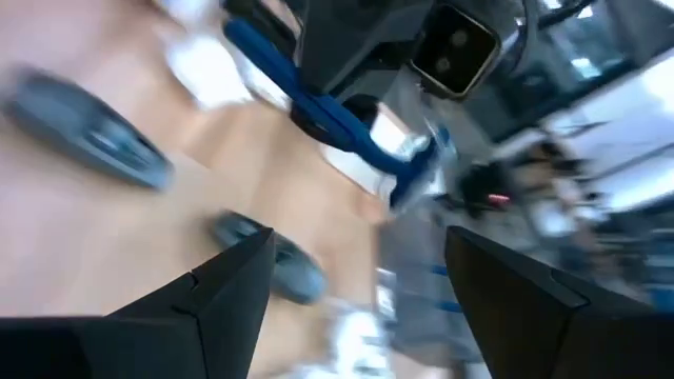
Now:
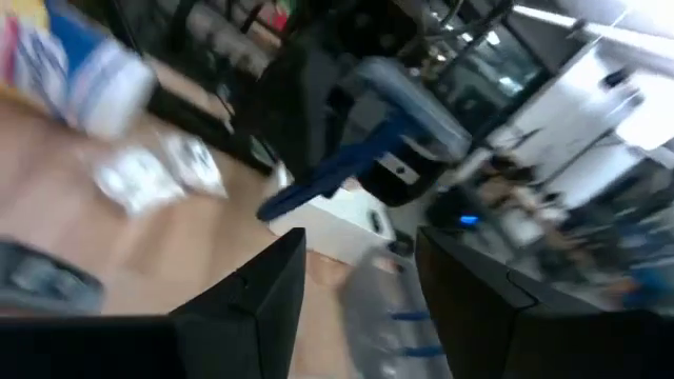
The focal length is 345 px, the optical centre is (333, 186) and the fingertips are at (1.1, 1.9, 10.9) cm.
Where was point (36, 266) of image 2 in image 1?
[117, 131]
